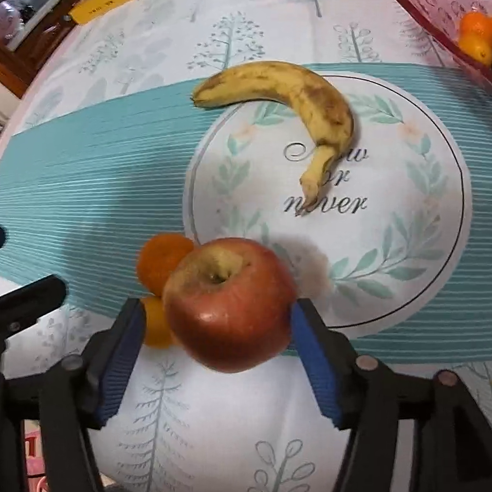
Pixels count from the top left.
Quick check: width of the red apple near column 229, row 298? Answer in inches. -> 2.3 inches
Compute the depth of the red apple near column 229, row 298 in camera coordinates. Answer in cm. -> 11.8 centimetres
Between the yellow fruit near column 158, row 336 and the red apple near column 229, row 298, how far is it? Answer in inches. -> 2.6 inches
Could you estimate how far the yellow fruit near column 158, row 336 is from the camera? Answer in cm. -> 15.8 centimetres
